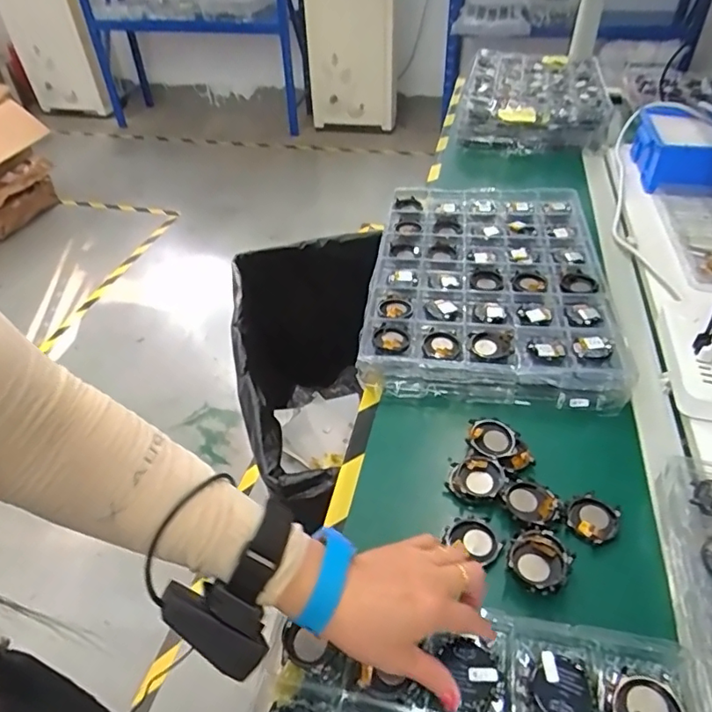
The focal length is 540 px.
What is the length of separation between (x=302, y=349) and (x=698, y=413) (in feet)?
3.152

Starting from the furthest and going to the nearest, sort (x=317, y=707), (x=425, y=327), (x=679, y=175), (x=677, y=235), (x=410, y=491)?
(x=679, y=175) > (x=677, y=235) > (x=425, y=327) > (x=410, y=491) > (x=317, y=707)

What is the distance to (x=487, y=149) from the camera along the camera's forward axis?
1.148m

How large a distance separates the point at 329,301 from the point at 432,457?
809mm

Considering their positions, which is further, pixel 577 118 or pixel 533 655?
pixel 577 118

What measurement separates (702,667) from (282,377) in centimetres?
111.5

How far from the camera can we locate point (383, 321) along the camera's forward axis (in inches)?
26.47

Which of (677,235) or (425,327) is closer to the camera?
(425,327)

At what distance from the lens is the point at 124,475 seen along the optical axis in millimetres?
313

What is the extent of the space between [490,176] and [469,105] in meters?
0.155

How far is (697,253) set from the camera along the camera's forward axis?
804mm

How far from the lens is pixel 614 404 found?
1.910ft

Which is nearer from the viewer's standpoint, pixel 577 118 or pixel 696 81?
pixel 577 118

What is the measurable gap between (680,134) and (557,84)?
342 millimetres

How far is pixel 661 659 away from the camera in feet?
1.258

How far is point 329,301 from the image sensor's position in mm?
1341

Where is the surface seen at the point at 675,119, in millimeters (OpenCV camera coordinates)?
(589, -435, 994)

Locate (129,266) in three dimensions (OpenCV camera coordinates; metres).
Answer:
(-0.946, -0.373, 2.256)

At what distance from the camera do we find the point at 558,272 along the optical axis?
0.741 m

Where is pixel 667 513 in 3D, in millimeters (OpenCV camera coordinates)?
(273, 138, 473)

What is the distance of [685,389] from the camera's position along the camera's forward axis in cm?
56.7

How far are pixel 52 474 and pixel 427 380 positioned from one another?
1.321 ft

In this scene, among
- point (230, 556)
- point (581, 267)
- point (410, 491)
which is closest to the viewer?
point (230, 556)
